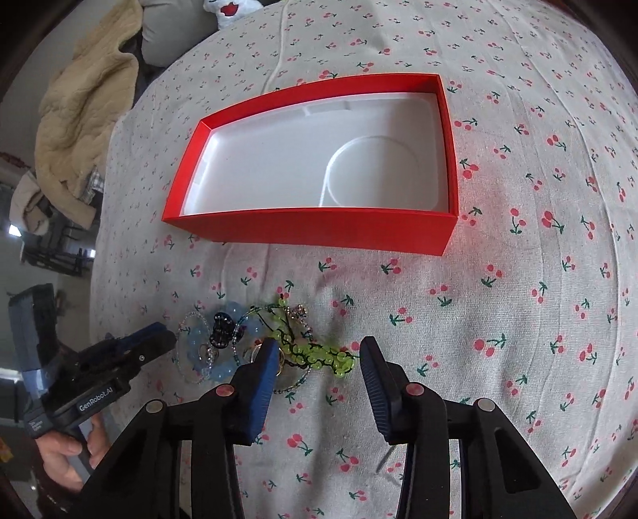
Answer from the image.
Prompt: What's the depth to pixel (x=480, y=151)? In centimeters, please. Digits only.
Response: 12.3

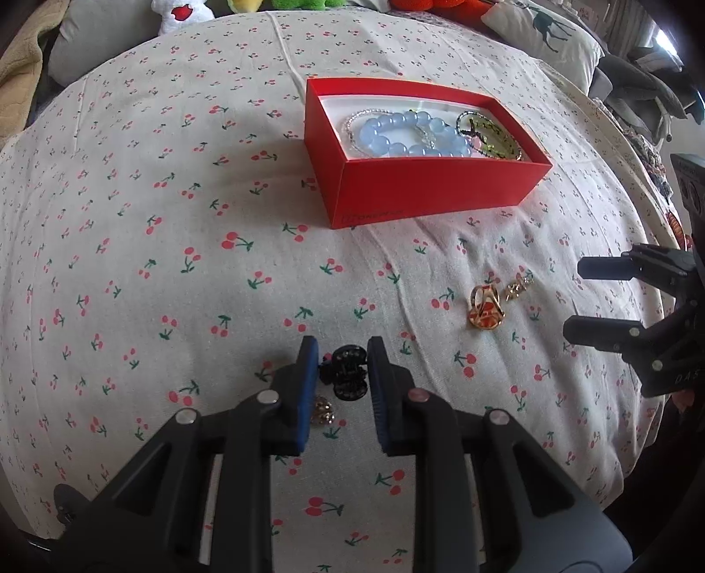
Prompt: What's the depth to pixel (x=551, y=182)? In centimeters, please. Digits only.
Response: 22.3

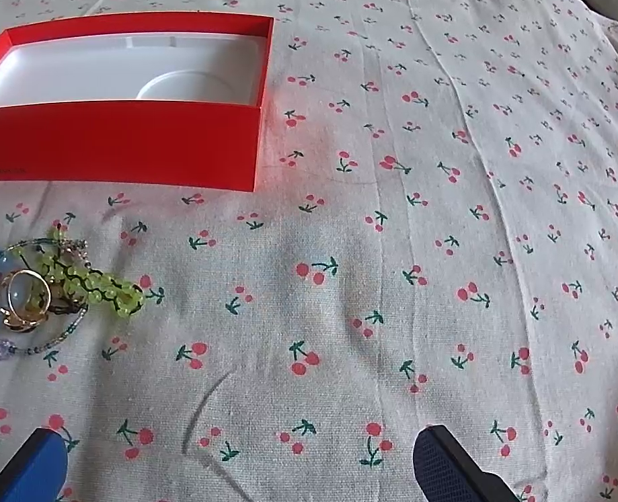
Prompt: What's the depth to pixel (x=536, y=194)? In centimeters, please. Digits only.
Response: 24.5

